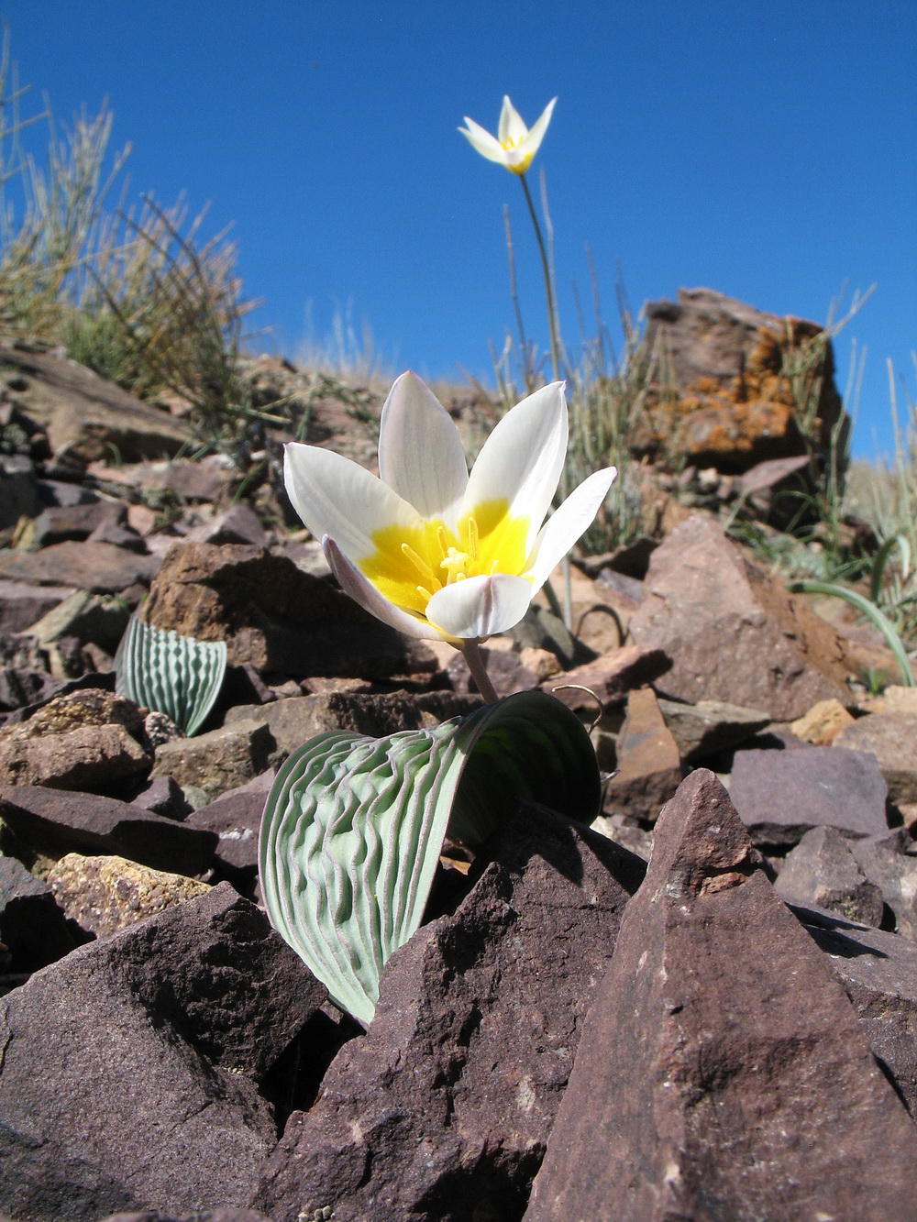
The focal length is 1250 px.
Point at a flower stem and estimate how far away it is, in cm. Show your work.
Position in the image: (556, 371)
Edges: (523, 173), (570, 628)
Span in the image = √((570 - 523)² + (628 - 173)²) = 457 px
Real span ≈ 18.3 cm
Depth = focal length × real span / span in the image = 1250 × 18.3 / 457 = 50.1 cm
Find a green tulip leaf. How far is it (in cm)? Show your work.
Position in the image: (402, 826)
Edges: (271, 921), (565, 707)
Span in the image = √((565 - 271)² + (921 - 707)²) = 364 px
Real span ≈ 7.4 cm
Depth = focal length × real span / span in the image = 1250 × 7.4 / 364 = 25.4 cm
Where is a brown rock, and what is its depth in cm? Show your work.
Position in the image: (275, 615)
Edges: (158, 578), (435, 668)
Span in the image = √((435 - 158)² + (668 - 578)²) = 291 px
Real span ≈ 10.0 cm
Depth = focal length × real span / span in the image = 1250 × 10.0 / 291 = 43.0 cm
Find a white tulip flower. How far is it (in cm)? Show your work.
Position in the image: (446, 514)
Edges: (311, 529), (604, 495)
Span in the image = √((604 - 311)² + (529 - 495)²) = 295 px
Real span ≈ 6.6 cm
Depth = focal length × real span / span in the image = 1250 × 6.6 / 295 = 28.0 cm
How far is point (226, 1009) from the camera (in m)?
0.250
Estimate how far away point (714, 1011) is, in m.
0.218
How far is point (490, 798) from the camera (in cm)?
27.3
